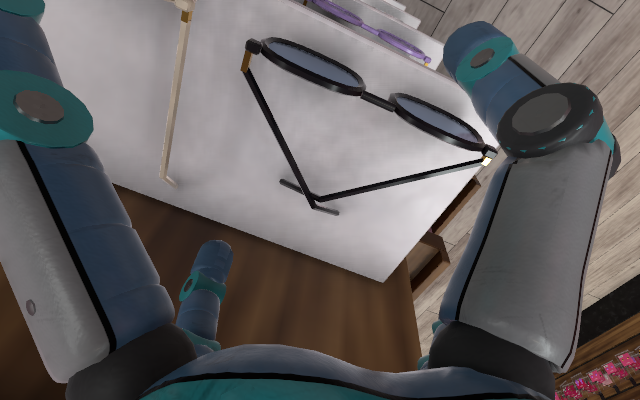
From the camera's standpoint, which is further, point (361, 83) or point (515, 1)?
point (515, 1)

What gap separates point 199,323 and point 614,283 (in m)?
2.69

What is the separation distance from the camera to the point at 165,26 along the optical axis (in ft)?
0.62

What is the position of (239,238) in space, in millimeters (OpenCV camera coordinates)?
(-65, 31, 269)

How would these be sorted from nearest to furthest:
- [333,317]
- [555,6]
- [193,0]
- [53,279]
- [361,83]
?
[53,279] < [193,0] < [361,83] < [333,317] < [555,6]

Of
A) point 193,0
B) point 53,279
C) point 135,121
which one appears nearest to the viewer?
point 53,279

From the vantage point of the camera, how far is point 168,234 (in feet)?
0.80

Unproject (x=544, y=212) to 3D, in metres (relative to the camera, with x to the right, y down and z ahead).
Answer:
(0.032, 0.002, 0.048)

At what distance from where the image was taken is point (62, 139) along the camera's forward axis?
5.1 centimetres

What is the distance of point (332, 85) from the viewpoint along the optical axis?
0.514ft

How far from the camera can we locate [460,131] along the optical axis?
183 millimetres

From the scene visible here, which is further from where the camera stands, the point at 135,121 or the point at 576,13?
the point at 576,13

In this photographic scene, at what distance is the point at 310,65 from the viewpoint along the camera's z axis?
6.60 inches

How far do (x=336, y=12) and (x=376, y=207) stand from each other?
0.20 m

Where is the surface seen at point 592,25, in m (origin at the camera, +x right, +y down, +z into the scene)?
(1.043, -0.668, 1.280)

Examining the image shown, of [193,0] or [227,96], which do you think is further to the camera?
[227,96]

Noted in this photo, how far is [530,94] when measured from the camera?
61mm

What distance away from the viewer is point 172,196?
26.0 centimetres

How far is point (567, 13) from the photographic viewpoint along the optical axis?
1.27m

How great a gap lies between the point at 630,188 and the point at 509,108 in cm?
219.4

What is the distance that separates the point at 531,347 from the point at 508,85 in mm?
49

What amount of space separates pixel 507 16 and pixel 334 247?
1446 millimetres
